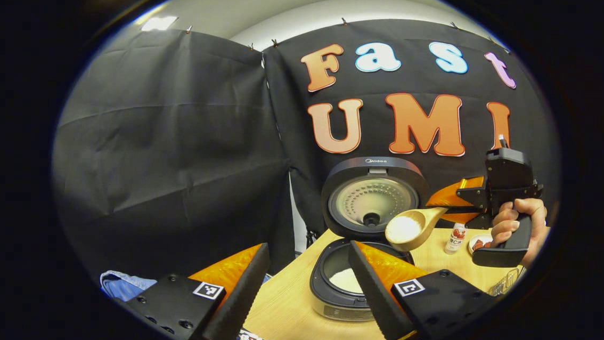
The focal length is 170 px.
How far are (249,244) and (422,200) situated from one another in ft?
2.86

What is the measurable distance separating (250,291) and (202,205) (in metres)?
0.61

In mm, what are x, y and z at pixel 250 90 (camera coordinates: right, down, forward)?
(-306, -537, 874)

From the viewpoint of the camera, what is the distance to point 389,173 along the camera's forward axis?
268 millimetres

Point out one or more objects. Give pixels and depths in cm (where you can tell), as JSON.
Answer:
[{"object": "desk", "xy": [293, 304]}, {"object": "rice cooker", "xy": [344, 293], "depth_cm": 23.2}]

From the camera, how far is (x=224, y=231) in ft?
2.23

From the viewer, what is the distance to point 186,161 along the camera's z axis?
537mm

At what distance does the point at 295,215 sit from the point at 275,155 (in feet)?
1.70

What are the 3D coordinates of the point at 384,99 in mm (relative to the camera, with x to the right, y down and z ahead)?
(365, -356, 632)

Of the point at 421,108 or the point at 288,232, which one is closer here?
the point at 421,108

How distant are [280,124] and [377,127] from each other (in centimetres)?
60.5

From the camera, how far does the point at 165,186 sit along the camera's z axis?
450mm

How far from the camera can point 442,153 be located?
536 millimetres

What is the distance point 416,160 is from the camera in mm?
614

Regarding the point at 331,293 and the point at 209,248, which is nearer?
the point at 331,293

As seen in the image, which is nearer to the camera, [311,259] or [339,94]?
[311,259]

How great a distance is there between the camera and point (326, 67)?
785 mm

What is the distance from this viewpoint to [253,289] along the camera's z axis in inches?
3.43
